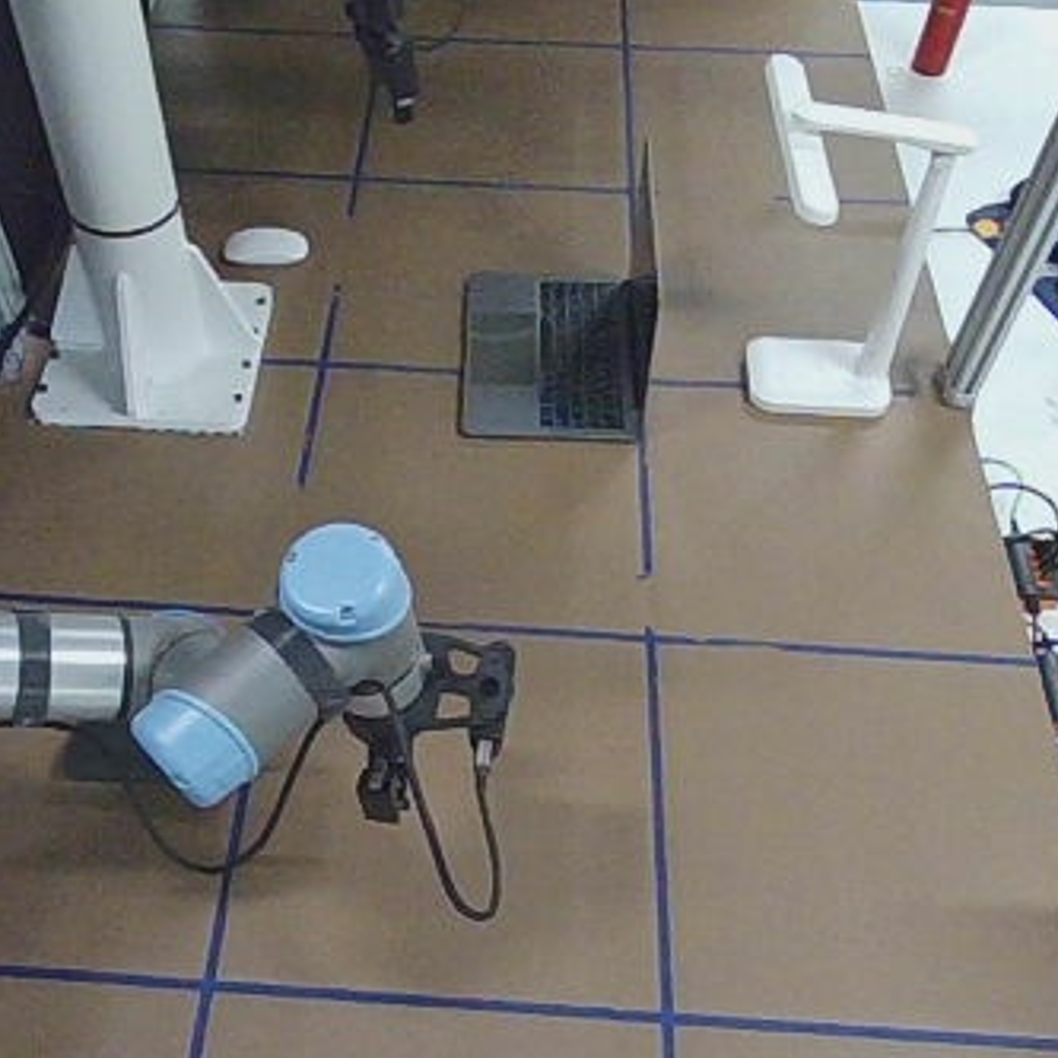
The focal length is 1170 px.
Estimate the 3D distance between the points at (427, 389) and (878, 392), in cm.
54.9
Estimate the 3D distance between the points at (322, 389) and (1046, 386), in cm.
99.8
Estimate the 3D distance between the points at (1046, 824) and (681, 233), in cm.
94.5
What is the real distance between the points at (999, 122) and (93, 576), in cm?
171.9
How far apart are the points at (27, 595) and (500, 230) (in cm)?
84.1
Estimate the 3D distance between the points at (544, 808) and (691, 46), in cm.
145.2
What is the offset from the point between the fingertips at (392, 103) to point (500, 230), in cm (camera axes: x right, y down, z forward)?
14.4, 6.8, 23.1
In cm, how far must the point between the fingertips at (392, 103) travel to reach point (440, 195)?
28.8
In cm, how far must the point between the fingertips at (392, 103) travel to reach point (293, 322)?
28.9
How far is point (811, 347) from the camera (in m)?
1.463
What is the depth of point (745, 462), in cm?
139.1
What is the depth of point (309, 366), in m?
1.477
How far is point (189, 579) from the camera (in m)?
1.281
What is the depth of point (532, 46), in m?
1.939
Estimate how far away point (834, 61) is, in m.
1.909
